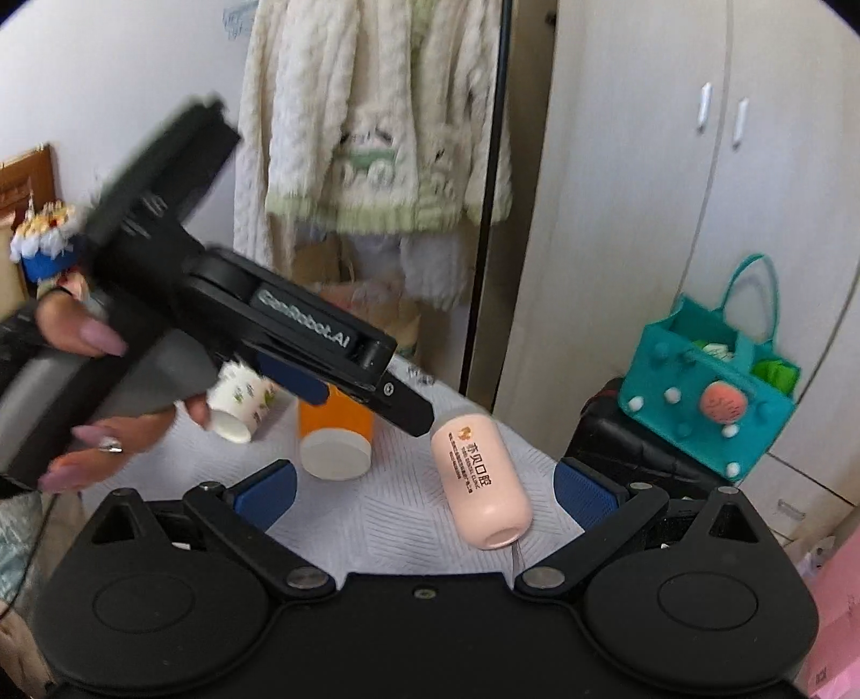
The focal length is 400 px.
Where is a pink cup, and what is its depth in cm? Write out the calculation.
Position in the image: (483, 479)
Opposite edges: (445, 494), (514, 467)
Apparent size = √((514 − 445)² + (494 − 467)²) = 74 px
True size ≈ 5.8 cm
Depth = focal length × true size / apparent size = 400 × 5.8 / 74 = 31.4 cm
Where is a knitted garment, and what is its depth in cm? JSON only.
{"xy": [377, 124], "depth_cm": 58.5}
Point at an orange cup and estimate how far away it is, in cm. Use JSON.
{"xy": [336, 436], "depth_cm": 30.8}
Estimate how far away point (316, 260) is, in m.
1.466
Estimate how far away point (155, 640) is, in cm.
3.6
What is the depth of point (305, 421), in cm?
32.8
